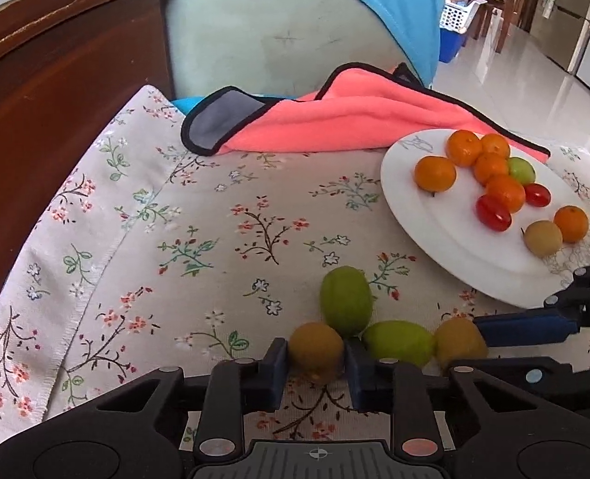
- Tell me the distance from the viewpoint to the surface at <85, 10>. Give it in millimeters. Digits only.
= 185
- How far away from the viewer does the surface at <397, 414> sit (millimeters)? Digits only.
= 69
- At what distance from the camera does the surface at <184, 274> appear (millimeters)? Digits only.
= 201
- Compute the depth of the surface at <505, 3> in camera coordinates. Give it in millimeters. Digits only.
= 1593
- Along the viewing direction, how far away is the surface at <121, 163> (millimeters)? Digits only.
= 245
- need distance the surface at <505, 3> to the surface at <121, 163>
Give it in millimeters. Digits only.
= 2548
- distance camera the surface at <69, 104>
Give it in millimeters. Digits only.
= 208
